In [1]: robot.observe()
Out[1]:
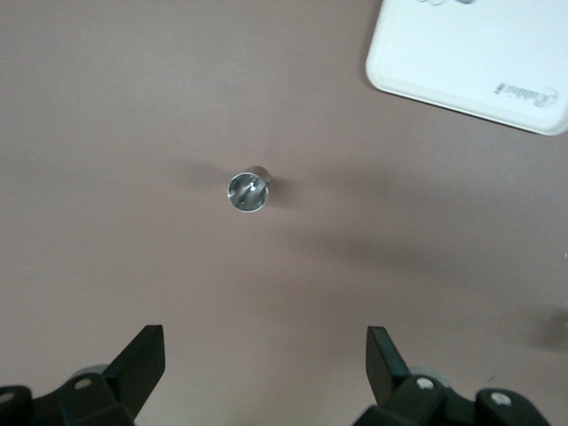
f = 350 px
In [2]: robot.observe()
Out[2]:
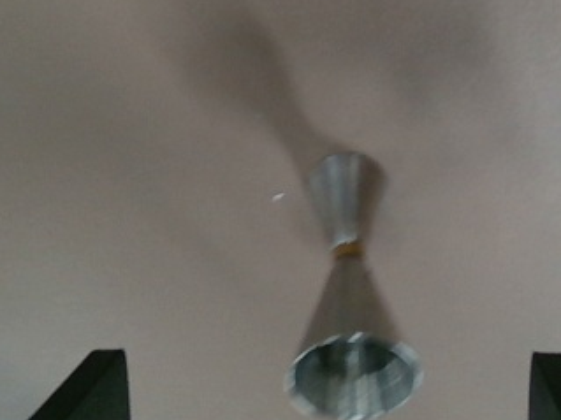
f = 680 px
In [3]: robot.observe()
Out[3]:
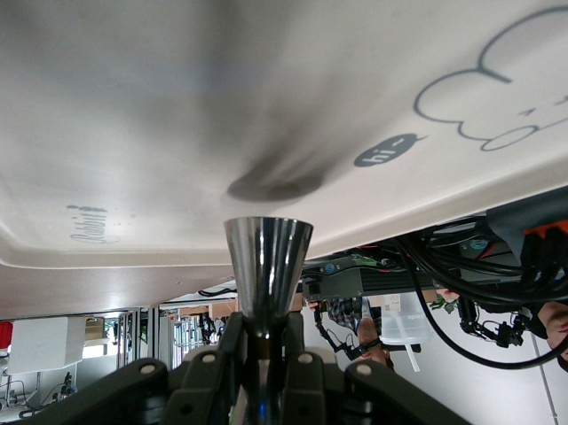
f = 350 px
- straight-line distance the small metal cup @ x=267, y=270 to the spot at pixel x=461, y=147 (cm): 8.7
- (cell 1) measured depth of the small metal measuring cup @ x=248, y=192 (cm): 41.4
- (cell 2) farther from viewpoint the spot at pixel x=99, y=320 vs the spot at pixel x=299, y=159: spot at pixel x=99, y=320
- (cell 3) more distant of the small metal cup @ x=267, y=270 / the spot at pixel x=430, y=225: spot at pixel x=430, y=225
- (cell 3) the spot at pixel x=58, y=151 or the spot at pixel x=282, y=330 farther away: spot at pixel x=282, y=330
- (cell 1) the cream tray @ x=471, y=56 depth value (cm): 47.2
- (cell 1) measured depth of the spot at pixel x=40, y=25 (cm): 46.7
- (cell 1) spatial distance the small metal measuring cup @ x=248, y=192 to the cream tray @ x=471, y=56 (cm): 36.2
